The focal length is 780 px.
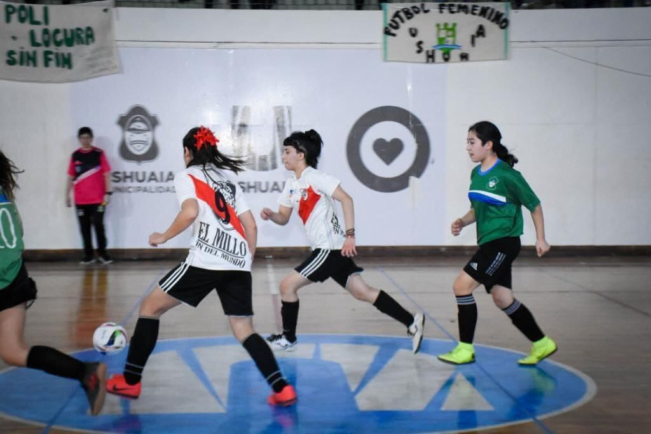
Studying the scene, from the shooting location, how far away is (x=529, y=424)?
4.72 metres

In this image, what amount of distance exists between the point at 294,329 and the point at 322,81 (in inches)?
295

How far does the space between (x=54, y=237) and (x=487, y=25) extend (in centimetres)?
826

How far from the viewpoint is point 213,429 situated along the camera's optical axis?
4.63 meters

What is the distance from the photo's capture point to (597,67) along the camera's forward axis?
13.6m

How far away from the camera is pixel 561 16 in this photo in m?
13.5

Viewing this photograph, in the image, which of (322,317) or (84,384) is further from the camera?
(322,317)

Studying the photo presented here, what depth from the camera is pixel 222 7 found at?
13.6 m

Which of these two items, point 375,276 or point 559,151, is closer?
point 375,276

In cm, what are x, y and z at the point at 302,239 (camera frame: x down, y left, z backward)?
(39, 39, -1349)

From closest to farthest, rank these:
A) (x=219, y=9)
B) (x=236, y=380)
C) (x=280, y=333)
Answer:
(x=236, y=380) → (x=280, y=333) → (x=219, y=9)

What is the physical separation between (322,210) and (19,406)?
9.20 ft

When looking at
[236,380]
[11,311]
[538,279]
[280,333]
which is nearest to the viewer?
[11,311]

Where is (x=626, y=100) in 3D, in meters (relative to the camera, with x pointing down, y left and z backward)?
(-2.04, -5.28, -13.64)

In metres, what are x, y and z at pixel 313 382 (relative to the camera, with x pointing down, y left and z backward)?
(1.21, 0.09, -5.70)

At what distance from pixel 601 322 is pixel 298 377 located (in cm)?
376

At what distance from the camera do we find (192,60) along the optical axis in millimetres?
13242

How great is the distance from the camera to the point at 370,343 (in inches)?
276

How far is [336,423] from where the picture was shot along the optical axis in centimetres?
474

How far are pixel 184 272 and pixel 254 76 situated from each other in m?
8.82

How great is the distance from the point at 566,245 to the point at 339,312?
6688 mm

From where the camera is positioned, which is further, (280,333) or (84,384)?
(280,333)

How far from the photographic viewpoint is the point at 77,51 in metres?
13.0
